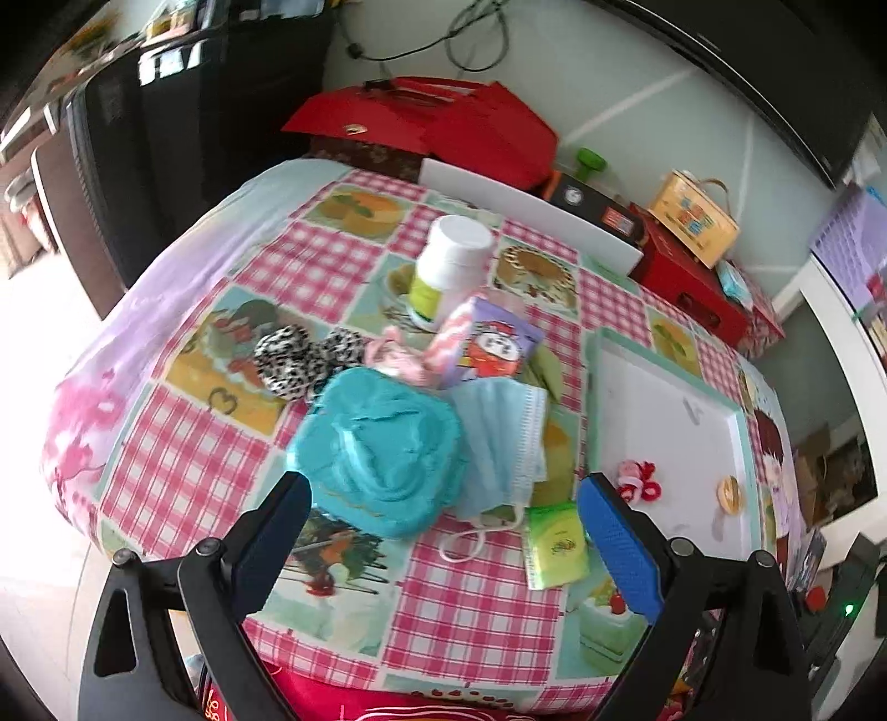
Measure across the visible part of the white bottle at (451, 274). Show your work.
Actual span ~ 5.8 cm
Edge pixels: (416, 266), (484, 282)
Span in the image = sqrt((484 - 416)**2 + (282 - 266)**2) = 70 px
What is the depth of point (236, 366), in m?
0.241
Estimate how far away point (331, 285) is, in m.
0.313
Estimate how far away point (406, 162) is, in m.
0.583
